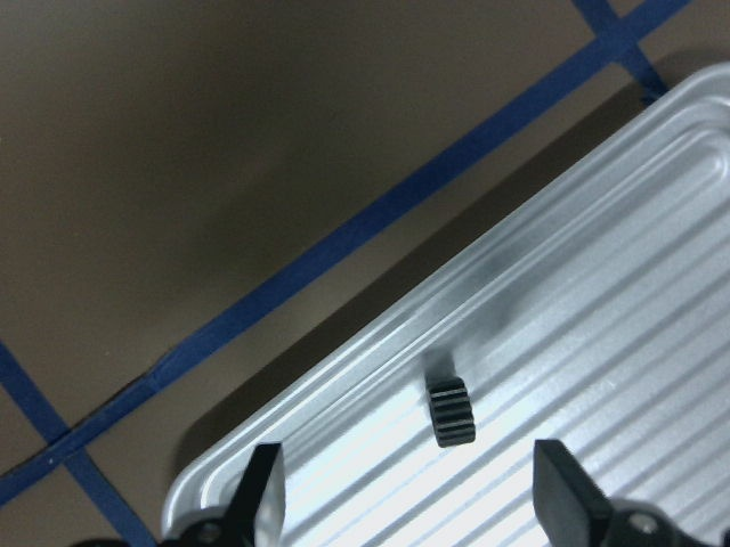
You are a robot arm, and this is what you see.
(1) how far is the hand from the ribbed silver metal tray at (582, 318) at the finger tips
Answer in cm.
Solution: Close to 8.1 centimetres.
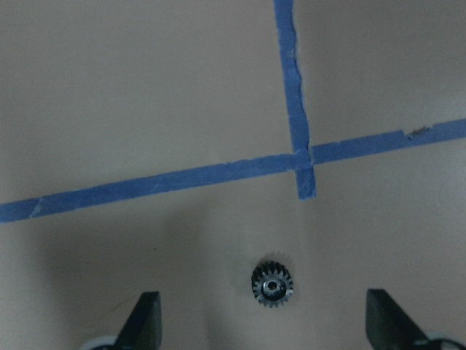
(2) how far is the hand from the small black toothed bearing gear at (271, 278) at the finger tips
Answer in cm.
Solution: Close to 2.2 centimetres.
